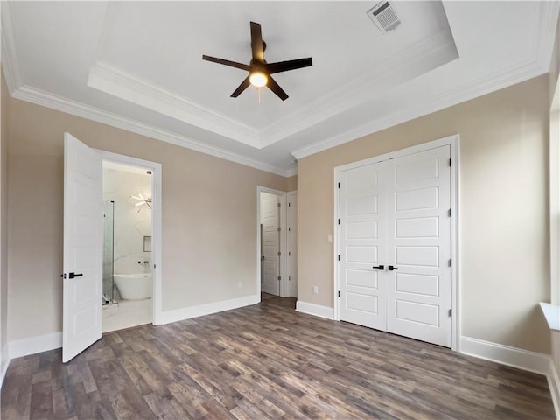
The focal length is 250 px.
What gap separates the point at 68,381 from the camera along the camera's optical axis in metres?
2.32

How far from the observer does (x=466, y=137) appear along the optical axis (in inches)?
115

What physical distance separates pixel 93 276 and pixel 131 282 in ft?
8.46

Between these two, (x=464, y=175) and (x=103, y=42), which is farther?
(x=464, y=175)

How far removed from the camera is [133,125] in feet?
12.3

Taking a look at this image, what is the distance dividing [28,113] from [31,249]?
1634mm

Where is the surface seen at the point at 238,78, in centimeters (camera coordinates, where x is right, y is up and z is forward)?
(-52, 164, 310)

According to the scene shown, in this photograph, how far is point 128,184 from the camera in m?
6.09

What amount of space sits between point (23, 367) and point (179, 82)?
3574mm

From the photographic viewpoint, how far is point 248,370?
251 cm

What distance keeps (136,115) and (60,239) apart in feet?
6.20

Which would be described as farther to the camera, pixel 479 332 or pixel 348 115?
pixel 348 115

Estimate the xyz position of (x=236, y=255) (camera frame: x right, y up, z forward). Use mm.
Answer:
(-878, -932, 5051)

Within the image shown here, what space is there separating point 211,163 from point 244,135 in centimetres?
86

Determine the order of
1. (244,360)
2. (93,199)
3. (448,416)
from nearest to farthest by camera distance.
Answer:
(448,416)
(244,360)
(93,199)

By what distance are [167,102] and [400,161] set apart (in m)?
3.37

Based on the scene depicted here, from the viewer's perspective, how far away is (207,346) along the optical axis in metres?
3.08

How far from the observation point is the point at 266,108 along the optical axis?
12.6 ft

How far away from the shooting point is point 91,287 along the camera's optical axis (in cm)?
313

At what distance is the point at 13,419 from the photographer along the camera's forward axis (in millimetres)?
1828

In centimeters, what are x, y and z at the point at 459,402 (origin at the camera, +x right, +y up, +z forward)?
(146, -156, 202)

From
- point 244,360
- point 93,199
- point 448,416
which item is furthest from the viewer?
point 93,199

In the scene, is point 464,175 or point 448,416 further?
point 464,175
